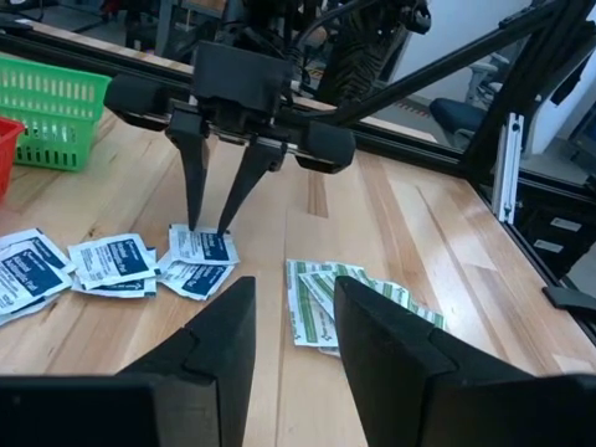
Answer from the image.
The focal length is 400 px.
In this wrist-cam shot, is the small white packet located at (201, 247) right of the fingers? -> no
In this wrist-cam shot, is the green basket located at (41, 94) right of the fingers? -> no
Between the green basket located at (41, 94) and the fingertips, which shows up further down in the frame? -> In the frame, the fingertips appear further down.
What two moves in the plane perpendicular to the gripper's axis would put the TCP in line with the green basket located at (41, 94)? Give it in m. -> To center the green basket located at (41, 94) on the tool axis, the gripper moves 0.227m left and 0.044m up.
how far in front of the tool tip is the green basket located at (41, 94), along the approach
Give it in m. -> Approx. 0.317m.
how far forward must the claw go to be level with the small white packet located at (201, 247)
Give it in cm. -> The small white packet located at (201, 247) is 18.8cm ahead.
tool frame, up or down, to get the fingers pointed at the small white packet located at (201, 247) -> In the gripper's frame, pointing straight at the small white packet located at (201, 247) requires the gripper to move down.
